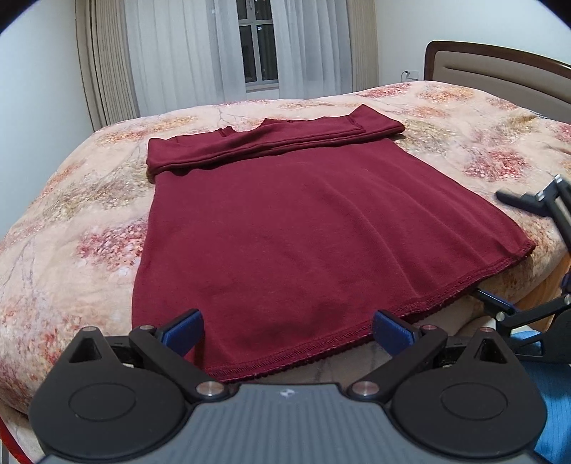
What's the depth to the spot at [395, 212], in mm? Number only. 234
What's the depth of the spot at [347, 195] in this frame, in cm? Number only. 26.0
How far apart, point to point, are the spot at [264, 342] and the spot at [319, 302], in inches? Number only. 1.7
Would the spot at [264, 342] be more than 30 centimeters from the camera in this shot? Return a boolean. false
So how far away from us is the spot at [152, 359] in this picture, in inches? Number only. 2.8
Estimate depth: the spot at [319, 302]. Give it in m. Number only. 0.168
